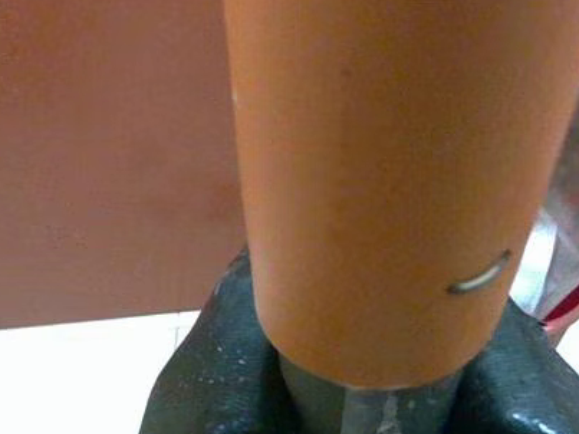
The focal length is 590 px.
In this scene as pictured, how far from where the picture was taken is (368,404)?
0.06 metres

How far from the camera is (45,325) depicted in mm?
1009

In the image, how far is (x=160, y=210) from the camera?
34.61 inches

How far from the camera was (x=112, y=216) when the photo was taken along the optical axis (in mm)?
877

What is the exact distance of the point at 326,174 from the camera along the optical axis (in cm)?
5.4

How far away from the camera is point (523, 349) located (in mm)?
65

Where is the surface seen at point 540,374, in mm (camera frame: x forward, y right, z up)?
(62, 27, -17)

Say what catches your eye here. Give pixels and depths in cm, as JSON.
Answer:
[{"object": "orange handle grip", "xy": [410, 97], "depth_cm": 4.7}]

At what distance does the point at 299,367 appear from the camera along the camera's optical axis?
0.06 m

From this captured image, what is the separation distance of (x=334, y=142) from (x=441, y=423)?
36 millimetres

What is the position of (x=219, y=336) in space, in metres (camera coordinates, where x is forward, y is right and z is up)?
(0.066, -0.008, -0.014)

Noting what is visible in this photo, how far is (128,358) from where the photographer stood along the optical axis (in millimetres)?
943
